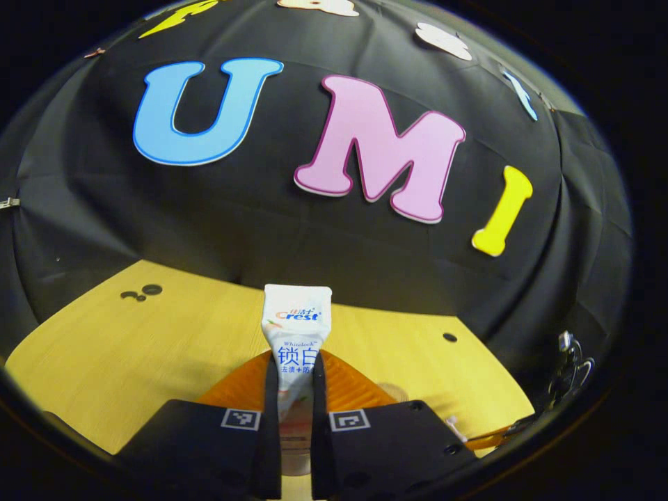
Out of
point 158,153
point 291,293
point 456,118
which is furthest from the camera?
point 456,118

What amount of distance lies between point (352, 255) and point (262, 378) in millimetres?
430

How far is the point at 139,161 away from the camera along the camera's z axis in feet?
1.023

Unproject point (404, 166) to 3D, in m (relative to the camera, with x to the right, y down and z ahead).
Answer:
(0.152, -0.195, 0.419)

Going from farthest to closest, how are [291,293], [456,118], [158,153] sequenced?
[456,118], [158,153], [291,293]

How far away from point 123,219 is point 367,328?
0.695 metres

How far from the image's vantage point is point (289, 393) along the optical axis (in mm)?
94

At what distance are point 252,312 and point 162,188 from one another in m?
0.379

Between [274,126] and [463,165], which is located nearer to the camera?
[274,126]

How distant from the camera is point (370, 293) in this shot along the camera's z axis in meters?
0.574

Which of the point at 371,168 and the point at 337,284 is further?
the point at 337,284

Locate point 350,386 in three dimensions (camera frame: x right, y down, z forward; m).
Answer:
(0.011, 0.075, 0.090)

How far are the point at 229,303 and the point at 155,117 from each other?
51.3 centimetres

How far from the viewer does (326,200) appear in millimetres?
437

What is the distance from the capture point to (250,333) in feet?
1.255

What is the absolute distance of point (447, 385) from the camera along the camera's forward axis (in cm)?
36.0

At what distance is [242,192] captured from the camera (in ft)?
1.325

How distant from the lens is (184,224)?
418 mm

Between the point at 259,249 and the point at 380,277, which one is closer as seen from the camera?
the point at 259,249

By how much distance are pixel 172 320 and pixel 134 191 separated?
0.352 m

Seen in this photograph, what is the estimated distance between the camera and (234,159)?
36.8 cm

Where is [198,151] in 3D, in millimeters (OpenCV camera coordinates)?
(-256, -228, 338)

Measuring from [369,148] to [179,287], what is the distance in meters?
0.548
